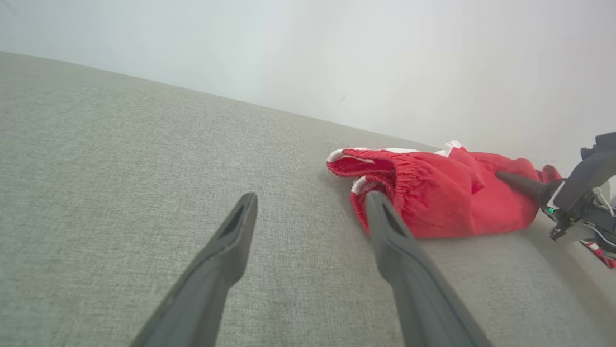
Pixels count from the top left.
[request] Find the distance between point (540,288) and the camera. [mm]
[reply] About 251 millimeters.
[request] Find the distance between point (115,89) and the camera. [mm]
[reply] About 303 millimeters.
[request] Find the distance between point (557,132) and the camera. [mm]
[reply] About 746 millimeters.
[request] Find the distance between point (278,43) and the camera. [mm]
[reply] About 515 millimeters.
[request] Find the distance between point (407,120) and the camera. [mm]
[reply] About 652 millimeters.
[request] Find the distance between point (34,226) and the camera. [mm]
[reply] About 148 millimeters.
